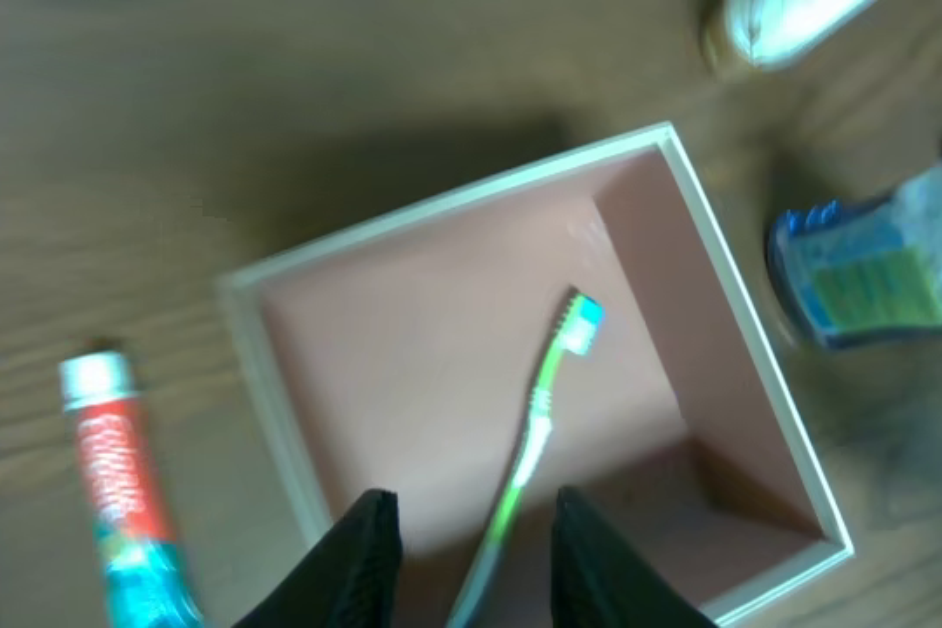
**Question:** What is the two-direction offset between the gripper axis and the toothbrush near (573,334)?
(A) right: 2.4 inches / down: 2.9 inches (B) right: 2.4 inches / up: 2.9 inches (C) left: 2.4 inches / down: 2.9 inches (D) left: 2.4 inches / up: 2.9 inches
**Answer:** A

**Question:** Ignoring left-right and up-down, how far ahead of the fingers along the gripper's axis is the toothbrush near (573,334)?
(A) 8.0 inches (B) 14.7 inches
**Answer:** A

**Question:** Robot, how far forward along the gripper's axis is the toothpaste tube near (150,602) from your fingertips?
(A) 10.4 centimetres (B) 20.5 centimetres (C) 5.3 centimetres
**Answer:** A

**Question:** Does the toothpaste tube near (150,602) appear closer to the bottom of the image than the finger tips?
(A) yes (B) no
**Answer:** A

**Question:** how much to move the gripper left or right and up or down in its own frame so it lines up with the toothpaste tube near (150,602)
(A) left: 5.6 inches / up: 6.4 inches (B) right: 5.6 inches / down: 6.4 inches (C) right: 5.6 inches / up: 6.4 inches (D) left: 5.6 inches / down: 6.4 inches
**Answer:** D

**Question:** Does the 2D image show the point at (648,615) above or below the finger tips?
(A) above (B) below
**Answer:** B

